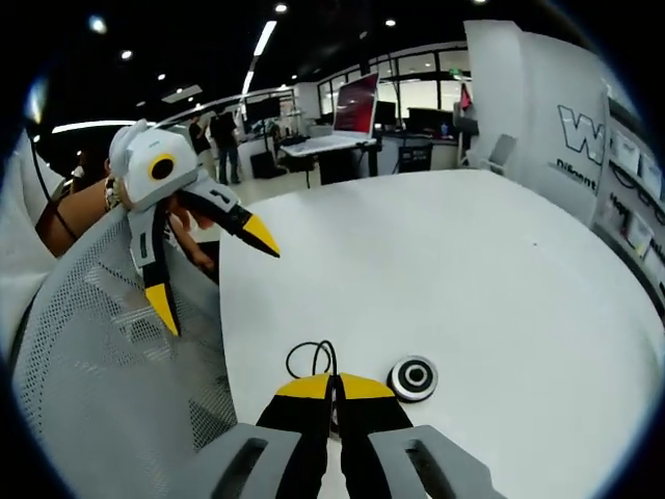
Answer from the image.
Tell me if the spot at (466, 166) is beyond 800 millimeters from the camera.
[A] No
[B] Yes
[B] Yes
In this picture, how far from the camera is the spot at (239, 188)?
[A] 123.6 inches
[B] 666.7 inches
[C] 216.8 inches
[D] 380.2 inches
[A] 123.6 inches
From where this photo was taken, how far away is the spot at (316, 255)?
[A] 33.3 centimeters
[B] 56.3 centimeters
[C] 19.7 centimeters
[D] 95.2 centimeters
[A] 33.3 centimeters
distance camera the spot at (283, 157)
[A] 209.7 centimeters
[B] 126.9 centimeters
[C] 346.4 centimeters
[C] 346.4 centimeters
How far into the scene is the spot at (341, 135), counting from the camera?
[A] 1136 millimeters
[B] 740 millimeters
[B] 740 millimeters
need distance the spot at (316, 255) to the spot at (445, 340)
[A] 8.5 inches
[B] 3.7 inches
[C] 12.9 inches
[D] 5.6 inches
[A] 8.5 inches
